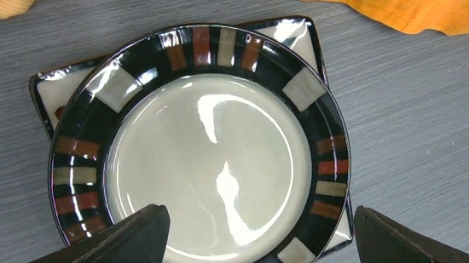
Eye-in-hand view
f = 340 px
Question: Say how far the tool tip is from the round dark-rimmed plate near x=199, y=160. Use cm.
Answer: about 12 centimeters

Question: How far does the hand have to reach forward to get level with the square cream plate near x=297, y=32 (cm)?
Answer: about 17 centimeters

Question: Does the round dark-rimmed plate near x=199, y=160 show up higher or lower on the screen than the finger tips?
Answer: higher

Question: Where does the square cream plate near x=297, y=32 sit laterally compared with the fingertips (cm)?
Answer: 3 centimeters right

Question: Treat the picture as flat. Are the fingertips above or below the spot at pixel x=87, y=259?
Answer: above

